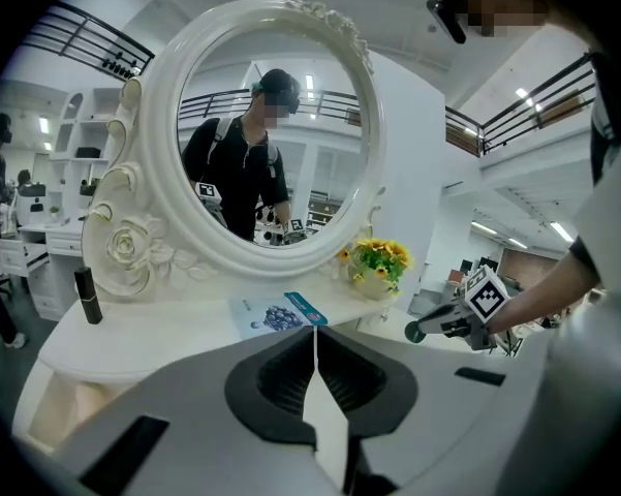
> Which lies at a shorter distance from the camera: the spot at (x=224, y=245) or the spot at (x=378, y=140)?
The spot at (x=224, y=245).
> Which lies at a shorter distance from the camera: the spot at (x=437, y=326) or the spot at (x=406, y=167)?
The spot at (x=437, y=326).
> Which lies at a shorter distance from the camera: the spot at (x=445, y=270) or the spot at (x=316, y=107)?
The spot at (x=316, y=107).
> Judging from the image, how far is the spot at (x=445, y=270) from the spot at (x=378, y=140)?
434.0 centimetres.
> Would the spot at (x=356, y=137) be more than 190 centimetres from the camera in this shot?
Yes.
